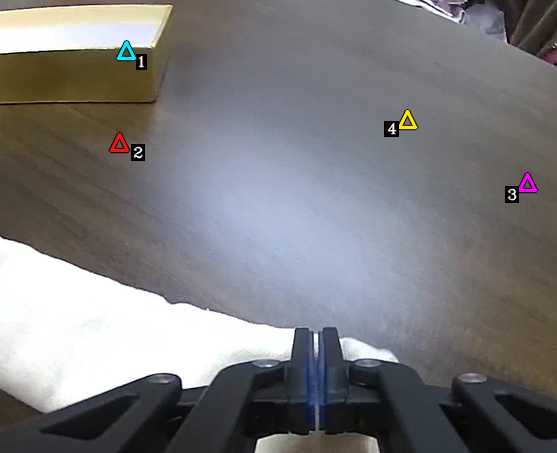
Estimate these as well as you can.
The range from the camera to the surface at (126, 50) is 31.5 cm.
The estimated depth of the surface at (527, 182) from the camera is 34.1 cm.
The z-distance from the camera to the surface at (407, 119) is 37.7 cm.
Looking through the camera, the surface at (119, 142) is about 31.2 cm away.
